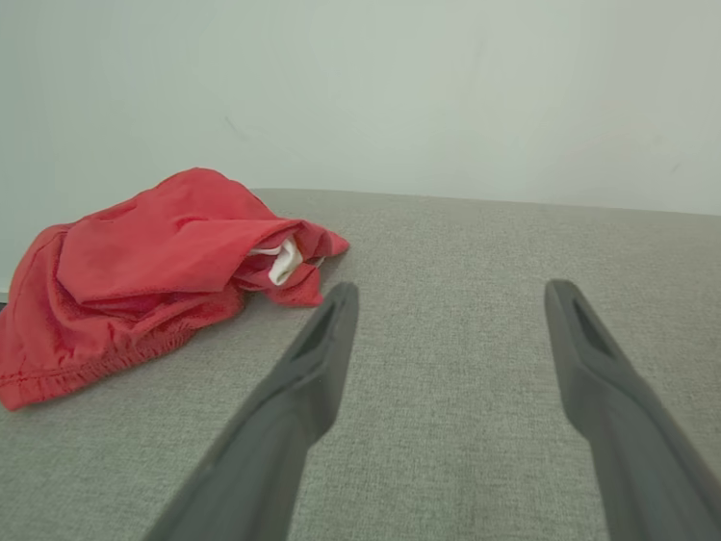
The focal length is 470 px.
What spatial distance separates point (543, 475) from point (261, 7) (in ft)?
1.932

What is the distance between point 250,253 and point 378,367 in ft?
0.309

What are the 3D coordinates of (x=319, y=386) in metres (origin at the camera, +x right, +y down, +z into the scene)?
(-0.007, 0.020, 0.084)

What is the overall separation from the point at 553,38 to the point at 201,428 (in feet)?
1.752

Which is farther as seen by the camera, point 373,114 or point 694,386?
point 373,114

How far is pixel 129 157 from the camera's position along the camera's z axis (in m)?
0.713

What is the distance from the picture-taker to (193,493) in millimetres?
65

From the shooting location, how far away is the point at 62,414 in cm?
25.9

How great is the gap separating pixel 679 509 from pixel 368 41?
59.6 cm

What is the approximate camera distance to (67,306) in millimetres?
275

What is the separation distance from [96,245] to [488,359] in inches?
9.63

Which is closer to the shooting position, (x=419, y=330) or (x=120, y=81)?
(x=419, y=330)

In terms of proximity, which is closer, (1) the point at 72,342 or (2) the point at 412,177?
(1) the point at 72,342

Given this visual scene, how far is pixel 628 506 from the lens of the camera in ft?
0.196

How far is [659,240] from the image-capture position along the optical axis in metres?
0.349

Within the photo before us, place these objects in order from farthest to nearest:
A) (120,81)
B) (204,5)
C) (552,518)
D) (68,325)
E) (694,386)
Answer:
(120,81)
(204,5)
(68,325)
(694,386)
(552,518)

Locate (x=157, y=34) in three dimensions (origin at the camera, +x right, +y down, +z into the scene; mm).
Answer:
(-246, -291, 620)

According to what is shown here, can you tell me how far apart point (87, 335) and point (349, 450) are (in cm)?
14.8

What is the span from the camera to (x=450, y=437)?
0.213m

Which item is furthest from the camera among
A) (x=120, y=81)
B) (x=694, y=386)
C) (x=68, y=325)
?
(x=120, y=81)

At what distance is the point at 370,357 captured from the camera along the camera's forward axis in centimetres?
26.0

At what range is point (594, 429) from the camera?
0.243 feet

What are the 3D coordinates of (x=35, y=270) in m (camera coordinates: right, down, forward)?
(-0.180, 0.000, 0.291)
